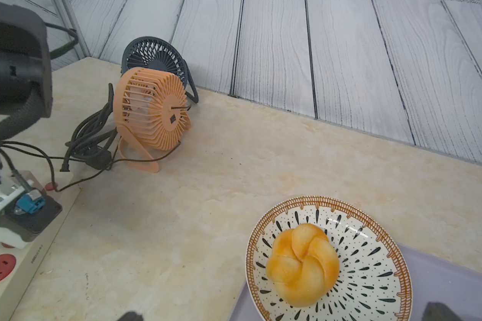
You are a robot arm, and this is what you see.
### Say someone nudges the orange fan straight toward the middle of the picture. Would it slide left or right?
(A) right
(B) left
(A) right

### If the orange fan were shoved to the left across the picture, would it head toward the middle or the edge?
(A) the edge
(B) the middle
(A) the edge

